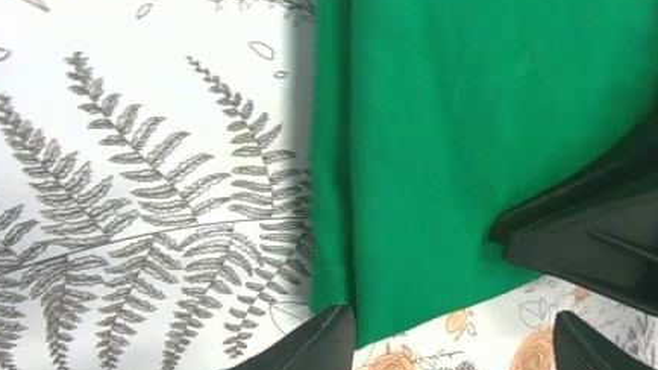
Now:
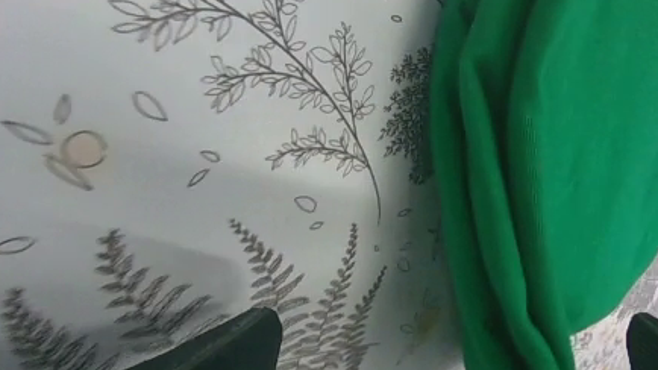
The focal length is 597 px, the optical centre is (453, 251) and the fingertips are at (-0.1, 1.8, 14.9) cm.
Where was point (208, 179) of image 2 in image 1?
[154, 13]
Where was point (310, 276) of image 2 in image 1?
[289, 129]
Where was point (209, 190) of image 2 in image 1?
[158, 24]
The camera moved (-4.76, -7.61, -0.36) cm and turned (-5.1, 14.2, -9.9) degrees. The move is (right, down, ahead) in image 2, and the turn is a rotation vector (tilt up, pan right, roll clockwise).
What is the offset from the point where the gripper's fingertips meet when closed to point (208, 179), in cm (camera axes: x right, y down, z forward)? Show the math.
Match in image 1: (154, 13)
Lens distortion: small
With the camera's turn undone = (154, 13) rotated by (5.1, -14.2, 9.9) degrees = (-18, -174)
Disparity in y = -174 − 179 = -353 px
Pixels from centre = -174 − 251 = -425 px
Depth = (focal length × move down − pixels from centre × move ahead) ÷ disparity = (597 × (-7.61) − (-425) × (-0.36)) ÷ (-353) = (-4543.17 − 153) ÷ (-353) = -4696.17 ÷ (-353) = 13.3 cm
Right of the camera = (x − centre x) × depth ÷ focal length = (208 − 453) × 13.3 ÷ 597 = -5.5 cm
Down from the camera = (y − centre y) × depth ÷ focal length = (179 − 251) × 13.3 ÷ 597 = -1.6 cm
From the fingertips = (right, down, depth) − fingertips = (-5.5, -1.6, 13.3) − (-0.1, 1.8, 14.9) = (-5.4, -3.4, -1.6) cm
Between the fingers? no
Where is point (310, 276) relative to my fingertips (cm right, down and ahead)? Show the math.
Match in image 1: (289, 129)
Lens distortion: small
With the camera's turn undone = (289, 129) rotated by (5.1, -14.2, 9.9) degrees = (141, 12)
Disparity in y = 12 − 276 = -264 px
Pixels from centre = 12 − 251 = -239 px
Depth = (focal length × move down − pixels from centre × move ahead) ÷ disparity = (597 × (-7.61) − (-239) × (-0.36)) ÷ (-264) = (-4543.17 − 86.04) ÷ (-264) = -4629.21 ÷ (-264) = 17.5 cm
Right of the camera = (x − centre x) × depth ÷ focal length = (310 − 453) × 17.5 ÷ 597 = -4.2 cm
Down from the camera = (y − centre y) × depth ÷ focal length = (276 − 251) × 17.5 ÷ 597 = 0.7 cm
From the fingertips = (right, down, depth) − fingertips = (-4.2, 0.7, 17.5) − (-0.1, 1.8, 14.9) = (-4.1, -1.1, 2.6) cm
Between the fingers? no
